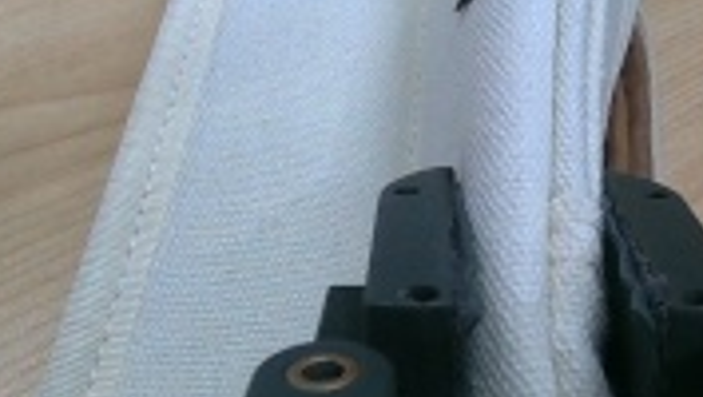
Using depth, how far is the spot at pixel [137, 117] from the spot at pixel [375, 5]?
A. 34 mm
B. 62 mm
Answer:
B
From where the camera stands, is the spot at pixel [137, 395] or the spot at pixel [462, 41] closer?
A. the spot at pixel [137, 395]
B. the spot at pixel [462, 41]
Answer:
B
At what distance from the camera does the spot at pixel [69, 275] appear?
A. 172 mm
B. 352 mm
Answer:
A
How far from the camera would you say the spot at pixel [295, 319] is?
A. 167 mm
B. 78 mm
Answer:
A
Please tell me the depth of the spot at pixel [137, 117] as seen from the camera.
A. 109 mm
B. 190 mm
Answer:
B
